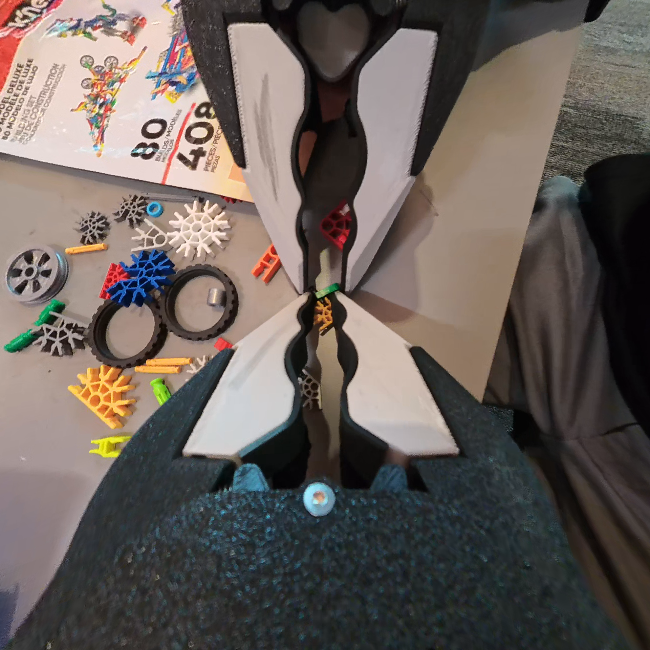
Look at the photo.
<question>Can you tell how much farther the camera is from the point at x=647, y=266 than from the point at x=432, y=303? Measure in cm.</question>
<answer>by 2.7 centimeters</answer>
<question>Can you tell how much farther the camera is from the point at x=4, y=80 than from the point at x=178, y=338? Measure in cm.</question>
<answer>by 4.5 centimeters</answer>
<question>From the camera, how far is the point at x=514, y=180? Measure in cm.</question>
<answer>I'd estimate 15.7 centimeters.</answer>
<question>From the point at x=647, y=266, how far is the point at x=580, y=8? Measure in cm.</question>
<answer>I'd say 17.1 centimeters.</answer>
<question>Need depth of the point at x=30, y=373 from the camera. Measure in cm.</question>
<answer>Roughly 16.1 centimeters.</answer>
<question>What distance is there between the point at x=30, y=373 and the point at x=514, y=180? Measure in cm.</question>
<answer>approx 30.4 centimeters</answer>
